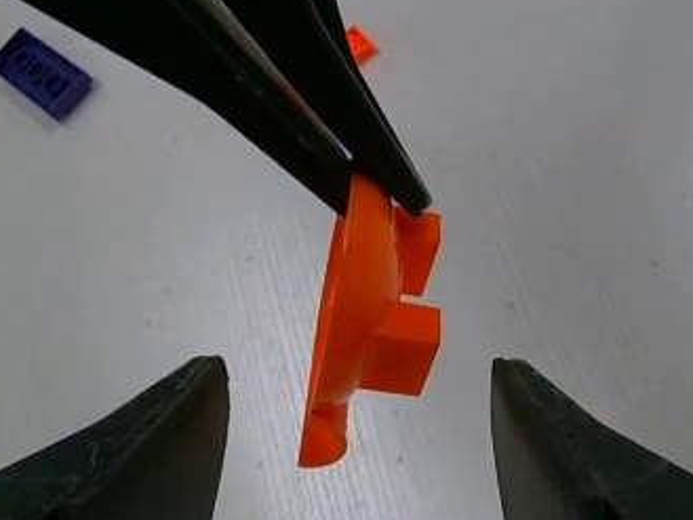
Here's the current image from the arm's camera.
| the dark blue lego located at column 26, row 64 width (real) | 3 centimeters |
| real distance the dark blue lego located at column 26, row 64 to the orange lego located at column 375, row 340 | 42 centimeters |
